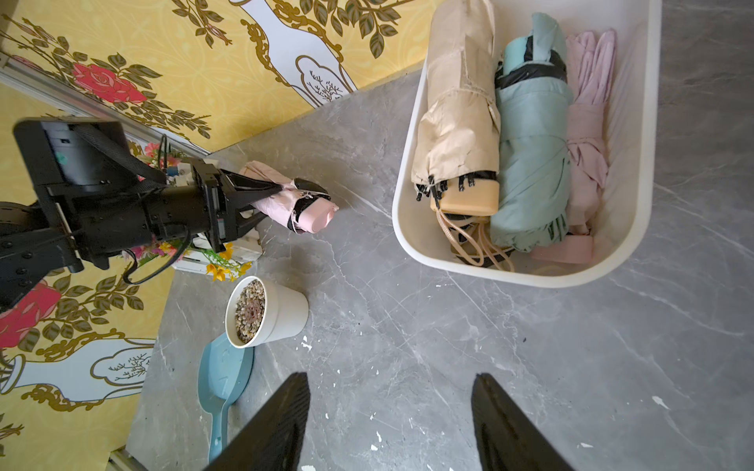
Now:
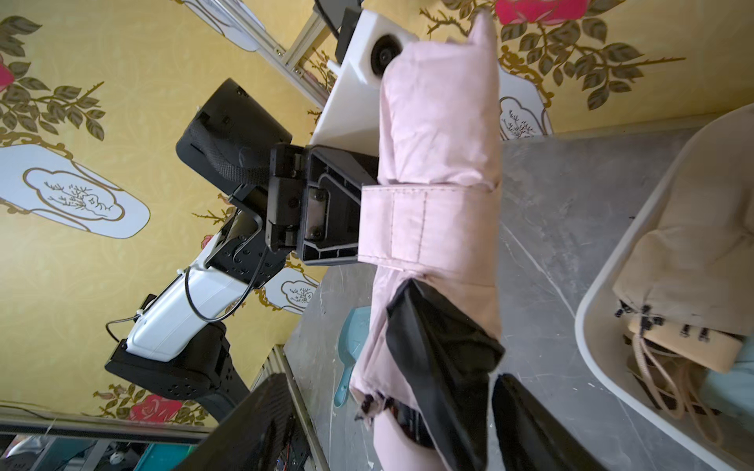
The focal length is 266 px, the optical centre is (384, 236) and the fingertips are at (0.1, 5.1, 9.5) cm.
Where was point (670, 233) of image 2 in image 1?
[432, 112]
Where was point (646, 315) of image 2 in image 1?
[433, 185]
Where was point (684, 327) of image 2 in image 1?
[459, 182]
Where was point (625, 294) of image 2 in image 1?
[416, 175]
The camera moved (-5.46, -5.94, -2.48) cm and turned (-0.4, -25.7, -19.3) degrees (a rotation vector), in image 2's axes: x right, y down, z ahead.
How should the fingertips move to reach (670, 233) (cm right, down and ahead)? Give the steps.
Same point in image 1: (432, 112)
Lens distortion: small
Corrected for the turn = (432, 112) rotated by (0.4, 25.7, 19.3) degrees = (630, 130)
Shift in y = 130 − 233 = -103 px
Pixels from centre = 130 − 236 = -106 px
Depth = (focal length × move down − pixels from centre × move ahead) / shift = (266 × (-5.94) − (-106) × (-2.48)) / (-103) = (-1580.04 − 262.88) / (-103) = -1842.92 / (-103) = 17.9 cm
Right of the camera = (x − centre x) × depth / focal length = (670 − 384) × 17.9 / 266 = 19.2 cm
Down from the camera = (y − centre y) × depth / focal length = (233 − 236) × 17.9 / 266 = -0.2 cm
From the fingertips = (right, down, depth) − fingertips = (19.2, -0.2, 17.9) − (0.1, 5.1, 9.5) = (19.1, -5.3, 8.4) cm
Between the fingers? no
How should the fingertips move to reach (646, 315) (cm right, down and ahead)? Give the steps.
Same point in image 1: (433, 185)
Lens distortion: small, but non-square pixels can throw off triangulation
Depth by eye ≈ 18.1 cm
Right of the camera ≈ 17.8 cm
Down from the camera ≈ 5.0 cm
From the fingertips = (right, down, depth) − fingertips = (17.8, 5.0, 18.1) − (0.1, 5.1, 9.5) = (17.7, -0.1, 8.6) cm
Between the fingers? no
